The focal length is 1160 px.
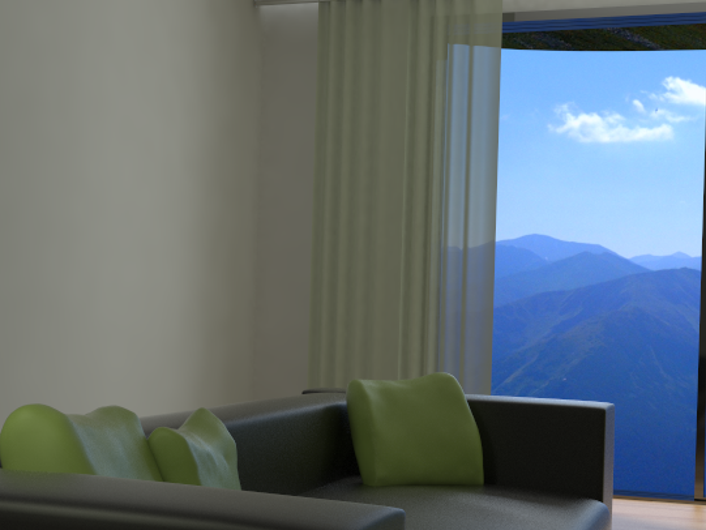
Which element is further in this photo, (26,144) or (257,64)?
(257,64)

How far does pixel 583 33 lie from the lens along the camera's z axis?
39.3 feet

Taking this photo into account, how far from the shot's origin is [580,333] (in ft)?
38.8

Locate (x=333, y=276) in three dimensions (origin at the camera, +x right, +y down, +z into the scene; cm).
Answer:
(-10, 6, 621)

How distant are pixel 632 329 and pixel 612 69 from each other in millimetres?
2674

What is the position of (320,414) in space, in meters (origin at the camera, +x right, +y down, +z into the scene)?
(-0.09, 0.43, 3.34)

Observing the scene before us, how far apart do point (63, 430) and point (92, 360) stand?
3201mm

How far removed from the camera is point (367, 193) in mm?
6160

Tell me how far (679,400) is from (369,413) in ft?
29.0

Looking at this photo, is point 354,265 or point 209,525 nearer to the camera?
point 209,525

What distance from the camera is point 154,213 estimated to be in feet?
17.8

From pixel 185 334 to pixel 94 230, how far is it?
95 cm

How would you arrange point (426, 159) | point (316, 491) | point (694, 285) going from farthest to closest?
point (694, 285)
point (426, 159)
point (316, 491)

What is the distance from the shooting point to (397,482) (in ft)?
11.1

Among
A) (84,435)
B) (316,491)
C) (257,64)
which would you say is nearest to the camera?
(84,435)

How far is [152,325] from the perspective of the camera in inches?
213

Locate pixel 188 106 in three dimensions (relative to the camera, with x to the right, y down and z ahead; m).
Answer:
(-0.80, -0.77, 5.73)

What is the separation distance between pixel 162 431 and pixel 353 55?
169 inches

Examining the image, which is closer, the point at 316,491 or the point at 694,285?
the point at 316,491

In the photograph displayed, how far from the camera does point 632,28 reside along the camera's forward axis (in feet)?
39.0

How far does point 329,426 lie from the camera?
3409 mm

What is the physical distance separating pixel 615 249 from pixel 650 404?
161 centimetres

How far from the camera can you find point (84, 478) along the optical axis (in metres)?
1.65
